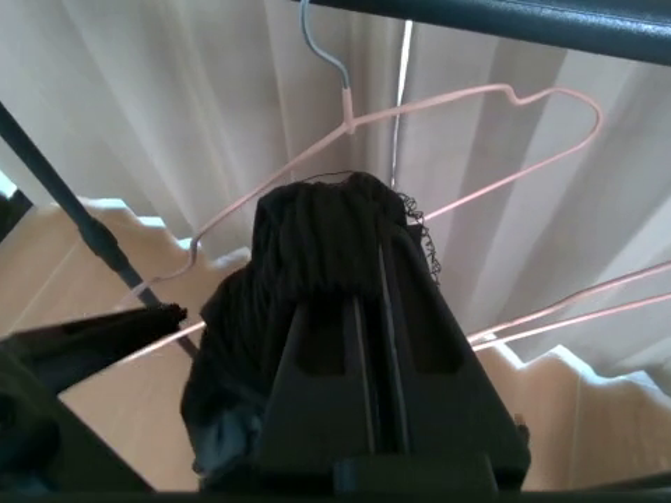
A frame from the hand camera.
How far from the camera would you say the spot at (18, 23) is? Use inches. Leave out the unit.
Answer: 32.8
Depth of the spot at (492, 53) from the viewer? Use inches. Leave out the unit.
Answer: 23.0
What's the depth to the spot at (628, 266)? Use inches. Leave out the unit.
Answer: 32.6
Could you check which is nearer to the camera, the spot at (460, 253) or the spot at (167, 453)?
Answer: spot at (460, 253)
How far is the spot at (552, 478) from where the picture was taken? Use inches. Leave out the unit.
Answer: 44.8
